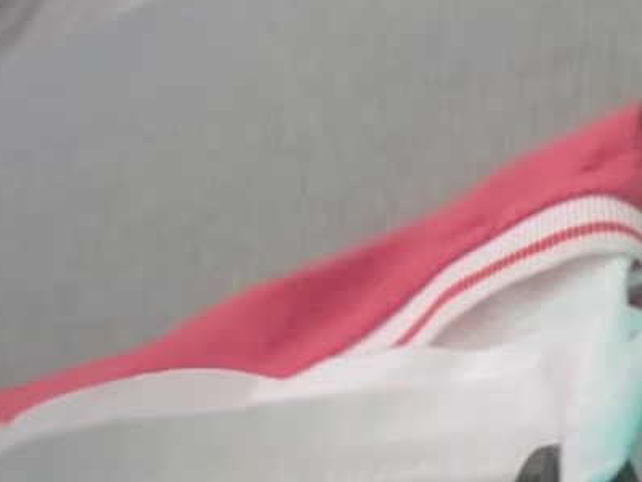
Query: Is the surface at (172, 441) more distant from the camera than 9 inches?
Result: no
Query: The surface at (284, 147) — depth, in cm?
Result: It's 26 centimetres away.
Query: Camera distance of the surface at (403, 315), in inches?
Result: That's 6 inches.
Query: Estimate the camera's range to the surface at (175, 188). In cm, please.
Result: 28 centimetres, roughly.
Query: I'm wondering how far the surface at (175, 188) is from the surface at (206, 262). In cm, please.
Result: The distance is about 5 centimetres.
